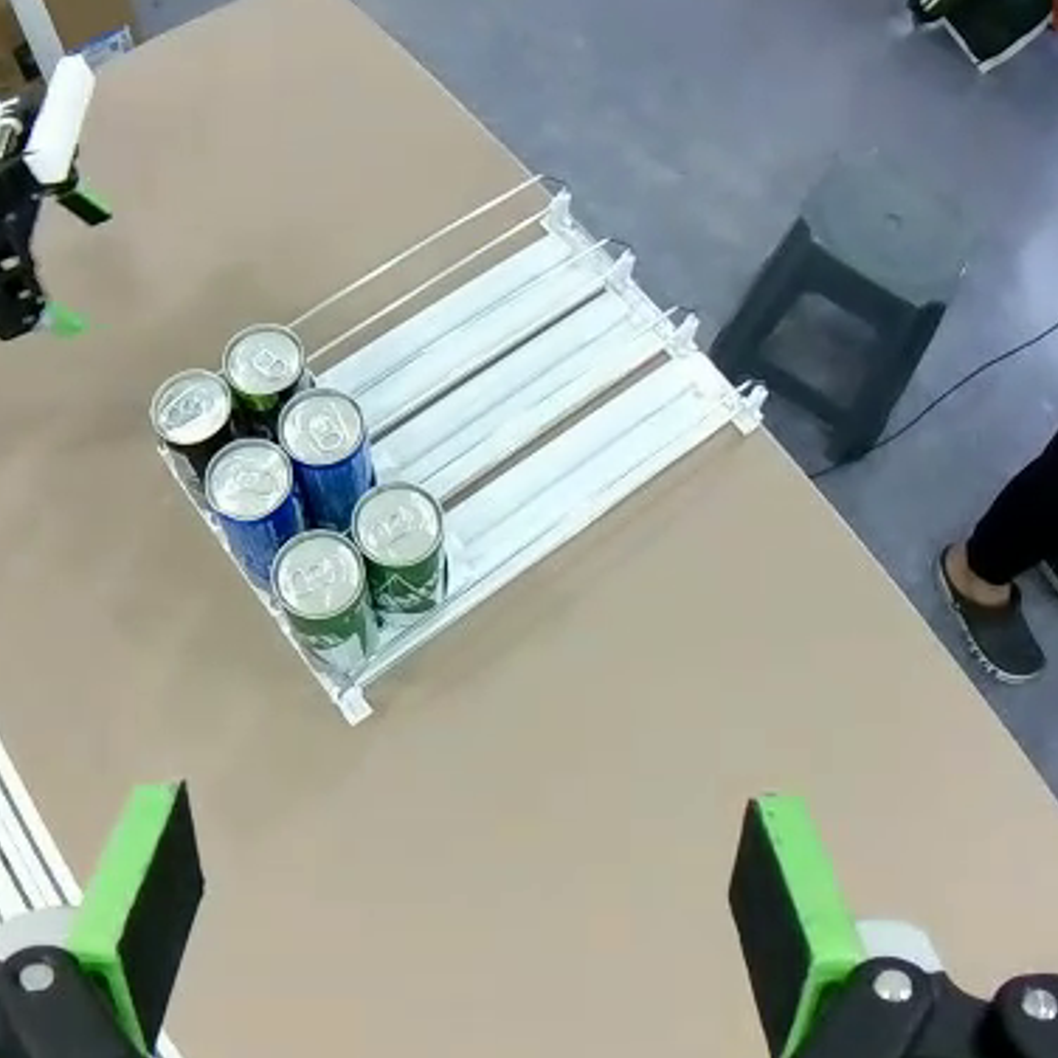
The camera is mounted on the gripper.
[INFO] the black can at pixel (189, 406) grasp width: 1.9 in
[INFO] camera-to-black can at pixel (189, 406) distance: 24.1 in
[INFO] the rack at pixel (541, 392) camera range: 29.5 in
